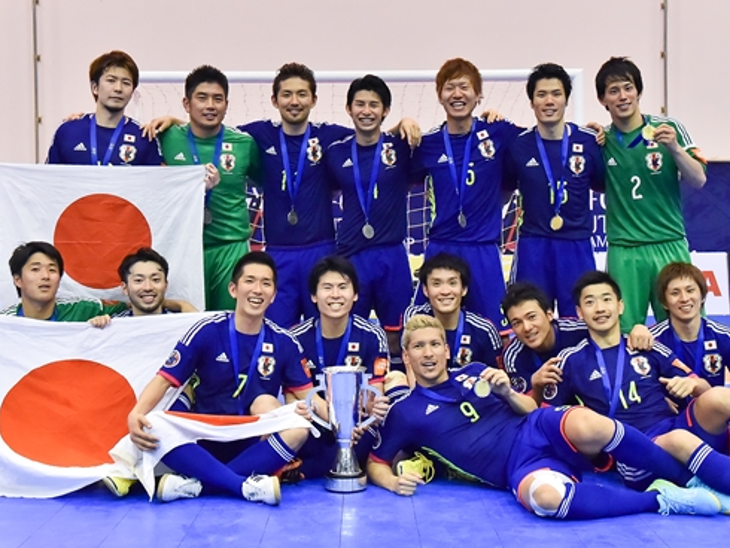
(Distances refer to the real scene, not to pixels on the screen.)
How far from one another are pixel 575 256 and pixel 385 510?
2.12 metres

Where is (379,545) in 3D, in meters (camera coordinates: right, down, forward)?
(0.06, 1.08, 3.46)

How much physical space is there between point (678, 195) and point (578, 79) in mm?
4231

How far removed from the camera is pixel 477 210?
5382mm

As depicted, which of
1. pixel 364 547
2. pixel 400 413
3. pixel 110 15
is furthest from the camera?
pixel 110 15

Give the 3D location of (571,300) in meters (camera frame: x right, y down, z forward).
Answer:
(1.25, 0.16, 5.26)

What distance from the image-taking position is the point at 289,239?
549 centimetres

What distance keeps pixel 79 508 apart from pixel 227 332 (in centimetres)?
109

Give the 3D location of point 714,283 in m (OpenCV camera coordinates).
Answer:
(4.30, 0.12, 10.65)

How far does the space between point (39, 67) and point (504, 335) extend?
9545mm

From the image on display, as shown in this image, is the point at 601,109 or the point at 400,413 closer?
the point at 400,413

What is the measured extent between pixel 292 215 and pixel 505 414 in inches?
76.2

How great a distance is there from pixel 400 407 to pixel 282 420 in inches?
23.3

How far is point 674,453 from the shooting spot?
13.1 ft

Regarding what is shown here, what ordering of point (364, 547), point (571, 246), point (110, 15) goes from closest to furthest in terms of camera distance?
point (364, 547) → point (571, 246) → point (110, 15)

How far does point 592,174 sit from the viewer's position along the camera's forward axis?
212 inches

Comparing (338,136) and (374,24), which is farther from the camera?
(374,24)

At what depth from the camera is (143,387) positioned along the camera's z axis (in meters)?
4.66

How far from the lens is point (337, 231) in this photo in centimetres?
585

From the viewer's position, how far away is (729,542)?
11.2ft

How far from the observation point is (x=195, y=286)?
5.39 metres

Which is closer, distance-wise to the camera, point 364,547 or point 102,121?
point 364,547

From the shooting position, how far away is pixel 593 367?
14.2 ft
